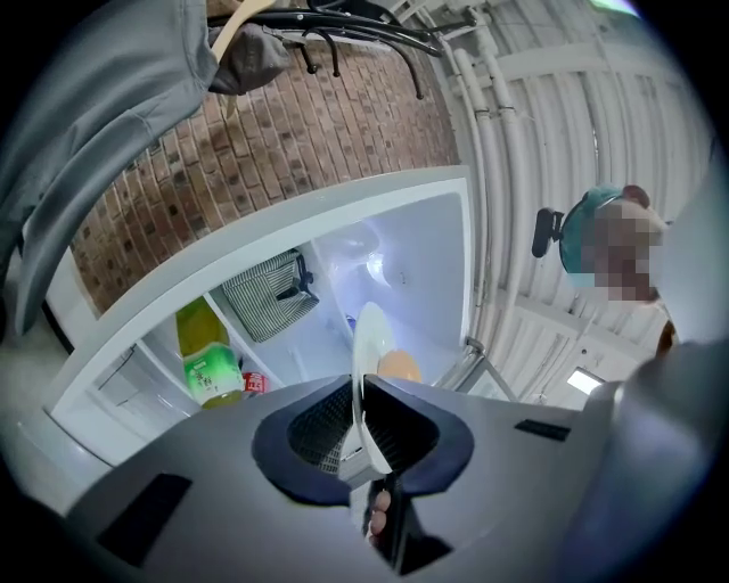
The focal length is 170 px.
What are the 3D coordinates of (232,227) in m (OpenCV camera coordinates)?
(-0.102, -0.051, 0.112)

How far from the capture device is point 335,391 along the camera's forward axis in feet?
0.278

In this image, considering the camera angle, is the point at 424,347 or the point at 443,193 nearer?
the point at 443,193

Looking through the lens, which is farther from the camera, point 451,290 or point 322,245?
point 322,245

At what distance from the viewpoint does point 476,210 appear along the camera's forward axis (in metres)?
1.084

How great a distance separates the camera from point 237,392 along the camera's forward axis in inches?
11.01

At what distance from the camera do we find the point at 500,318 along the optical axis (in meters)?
1.413

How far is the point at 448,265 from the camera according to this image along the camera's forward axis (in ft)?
1.103

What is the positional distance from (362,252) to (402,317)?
288 millimetres

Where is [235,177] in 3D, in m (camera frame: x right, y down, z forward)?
(-0.452, -0.406, 0.457)

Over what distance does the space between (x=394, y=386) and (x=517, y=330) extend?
2189 millimetres

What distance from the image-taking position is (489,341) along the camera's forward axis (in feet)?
5.364

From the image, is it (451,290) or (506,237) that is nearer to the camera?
(451,290)

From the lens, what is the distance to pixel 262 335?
33.7cm

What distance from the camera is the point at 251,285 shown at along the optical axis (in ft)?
0.980

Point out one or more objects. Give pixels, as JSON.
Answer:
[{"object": "plate", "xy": [370, 336]}, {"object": "egg", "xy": [398, 367]}]

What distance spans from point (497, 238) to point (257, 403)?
5.213 feet

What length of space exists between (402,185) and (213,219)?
0.651 meters
